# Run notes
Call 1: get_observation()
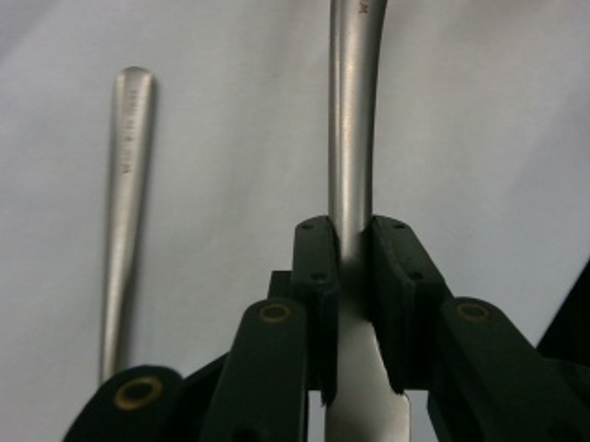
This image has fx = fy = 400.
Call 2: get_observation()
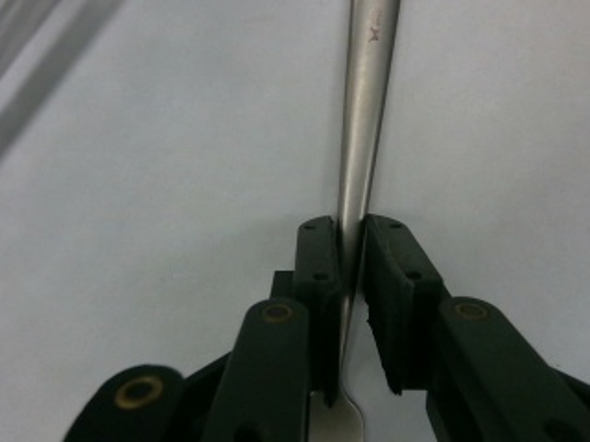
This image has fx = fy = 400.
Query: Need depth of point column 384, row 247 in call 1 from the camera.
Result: Maybe 8.1 centimeters.
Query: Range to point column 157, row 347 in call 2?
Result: Approximately 11.5 centimeters.
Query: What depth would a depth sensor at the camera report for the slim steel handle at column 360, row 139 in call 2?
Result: Roughly 10.6 centimeters.
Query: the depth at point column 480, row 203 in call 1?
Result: 15.2 centimeters from the camera.
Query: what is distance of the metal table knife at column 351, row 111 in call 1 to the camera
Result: The camera is 8.7 centimeters from the metal table knife at column 351, row 111 in call 1.
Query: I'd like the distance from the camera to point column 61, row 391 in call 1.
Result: 13.5 centimeters.
